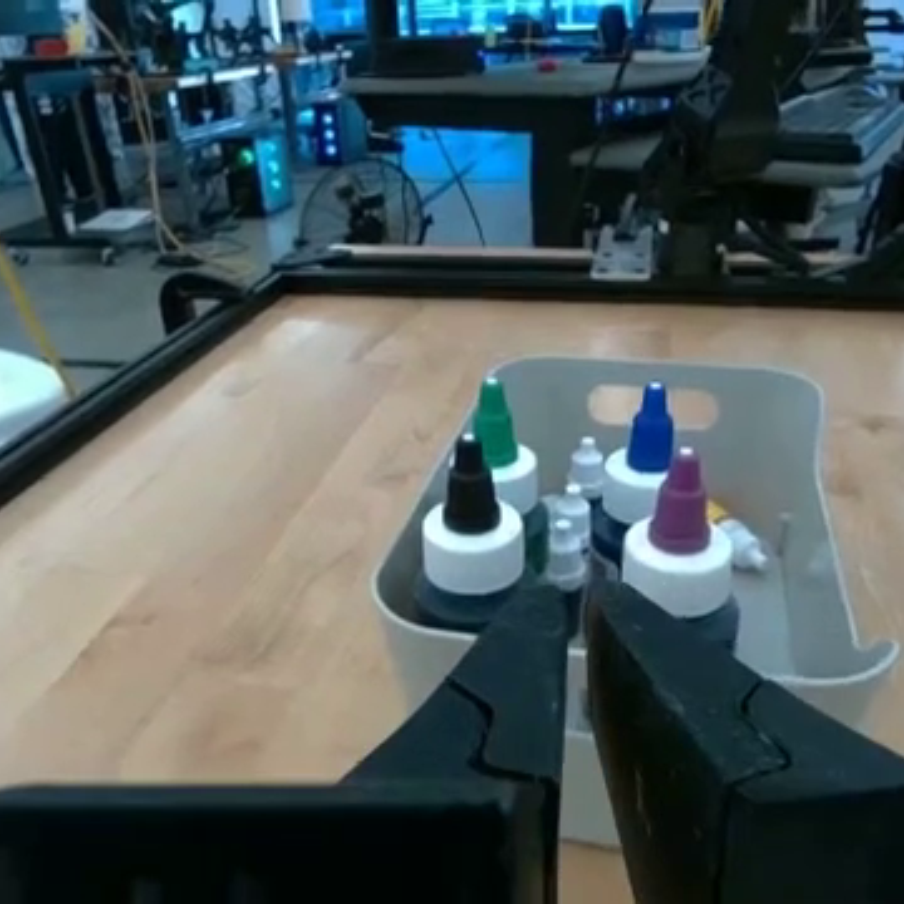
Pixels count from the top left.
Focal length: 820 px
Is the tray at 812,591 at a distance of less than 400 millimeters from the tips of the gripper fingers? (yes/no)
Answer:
Yes
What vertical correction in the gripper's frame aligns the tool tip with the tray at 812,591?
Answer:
90 millimeters down
